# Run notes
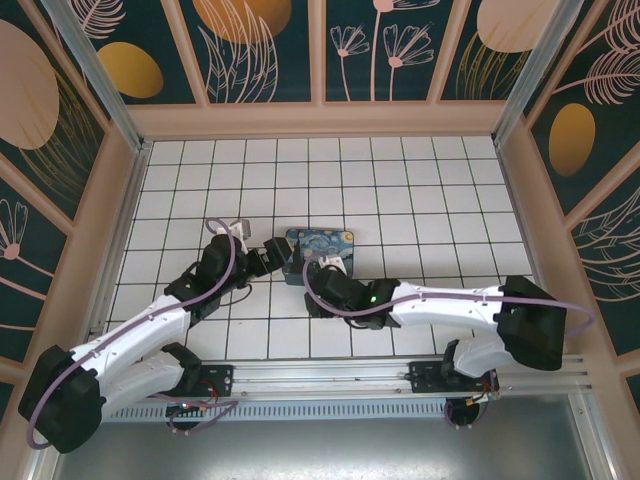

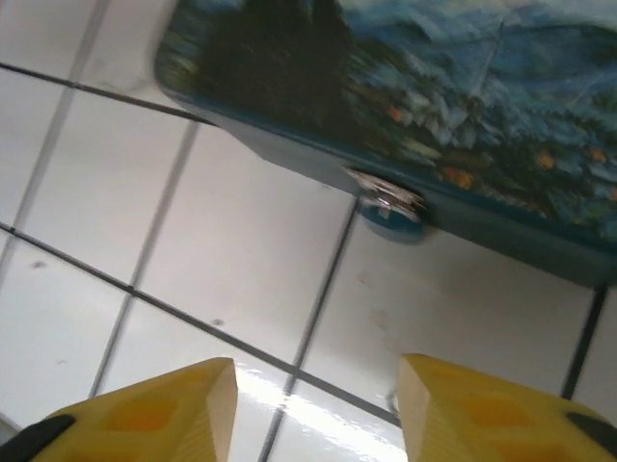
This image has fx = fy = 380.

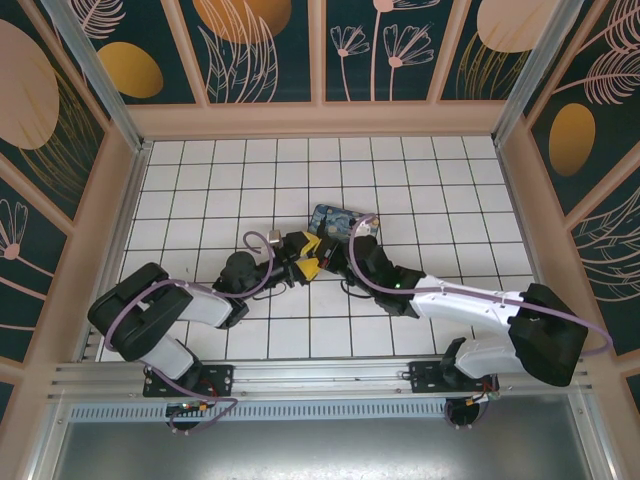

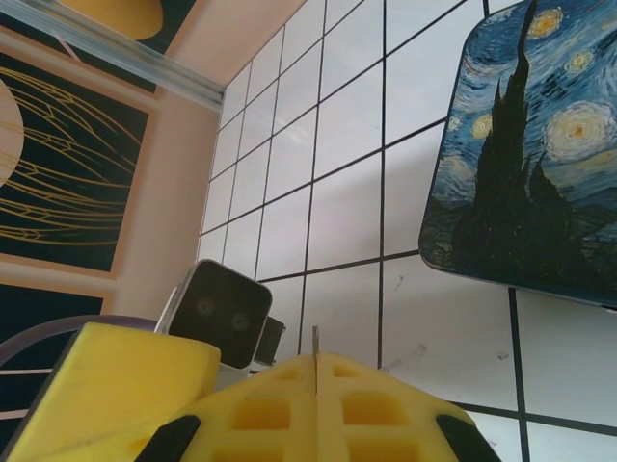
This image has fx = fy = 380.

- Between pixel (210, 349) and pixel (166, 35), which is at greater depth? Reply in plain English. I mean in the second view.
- Looks like pixel (210, 349).
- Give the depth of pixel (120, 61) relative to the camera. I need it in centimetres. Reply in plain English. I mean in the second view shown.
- Estimated at 22.7 cm.
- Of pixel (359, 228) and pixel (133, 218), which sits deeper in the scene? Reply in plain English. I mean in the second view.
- Pixel (133, 218), by depth.
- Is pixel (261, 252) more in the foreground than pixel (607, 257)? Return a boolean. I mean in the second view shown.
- False
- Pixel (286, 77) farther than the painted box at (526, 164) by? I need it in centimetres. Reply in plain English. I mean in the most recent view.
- 37.3 cm more distance.
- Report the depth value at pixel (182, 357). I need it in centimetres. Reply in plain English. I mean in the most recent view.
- Estimated at 7.9 cm.
